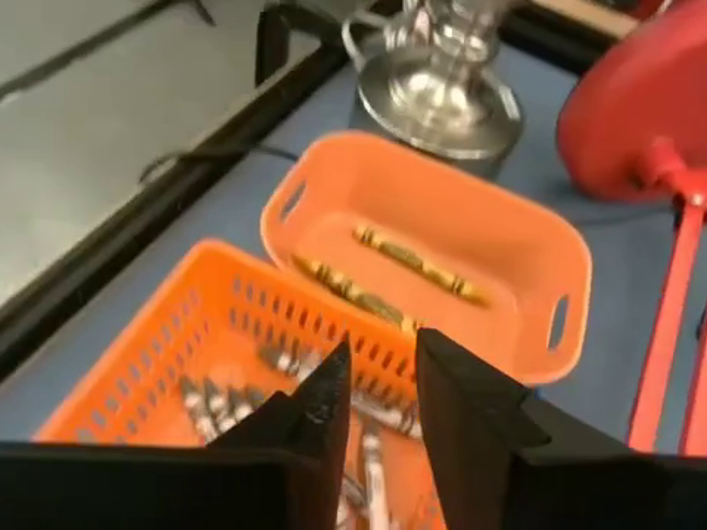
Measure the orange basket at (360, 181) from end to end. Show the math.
Real size ~ 16.0 cm
Edge pixels: (286, 177), (585, 320)
Size in the image = sqrt((585 - 286)**2 + (320 - 177)**2) = 331 px
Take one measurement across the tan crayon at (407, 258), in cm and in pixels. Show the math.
Real size ~ 9.0 cm
Edge pixels: (354, 229), (489, 302)
Size in the image = sqrt((489 - 354)**2 + (302 - 229)**2) = 153 px
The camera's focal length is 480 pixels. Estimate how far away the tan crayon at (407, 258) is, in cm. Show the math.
Distance from the camera = focal length * real size / size in the image = 480 * 9.0 / 153 = 28.2 cm
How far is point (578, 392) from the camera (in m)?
0.263
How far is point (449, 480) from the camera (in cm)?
7.6
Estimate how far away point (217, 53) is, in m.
1.764
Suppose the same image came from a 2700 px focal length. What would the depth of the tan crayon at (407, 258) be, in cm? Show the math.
Distance from the camera = focal length * real size / size in the image = 2700 * 9.0 / 153 = 158.8 cm
